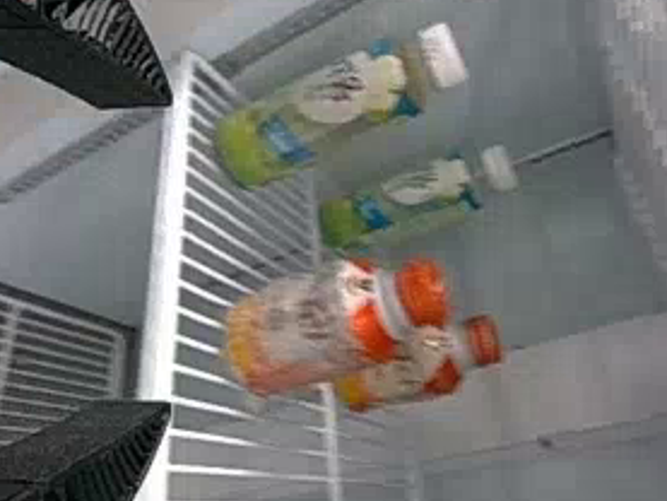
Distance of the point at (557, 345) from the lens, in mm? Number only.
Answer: 488
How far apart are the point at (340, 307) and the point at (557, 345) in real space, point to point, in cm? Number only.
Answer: 30.2
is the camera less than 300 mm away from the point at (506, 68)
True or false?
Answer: False
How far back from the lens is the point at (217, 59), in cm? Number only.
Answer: 41.3
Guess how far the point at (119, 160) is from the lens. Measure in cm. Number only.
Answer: 50.9
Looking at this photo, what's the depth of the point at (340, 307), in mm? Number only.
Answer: 280
